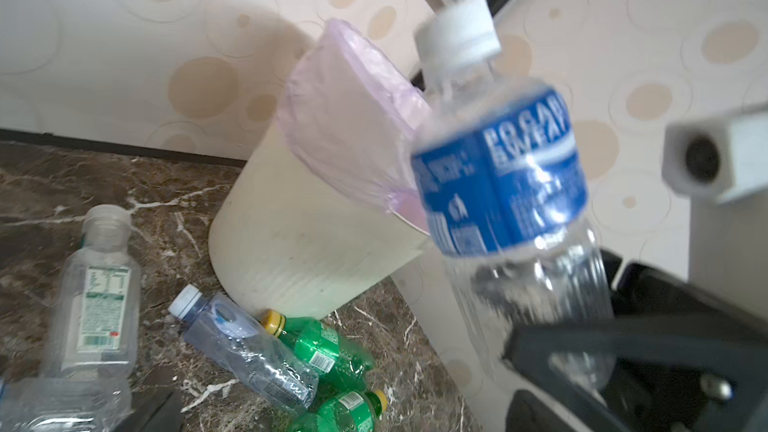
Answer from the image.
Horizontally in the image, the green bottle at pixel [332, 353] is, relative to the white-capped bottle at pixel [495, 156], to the left.
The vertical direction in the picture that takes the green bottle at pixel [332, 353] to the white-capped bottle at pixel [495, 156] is up.
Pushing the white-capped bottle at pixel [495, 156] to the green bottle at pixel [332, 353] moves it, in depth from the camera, farther
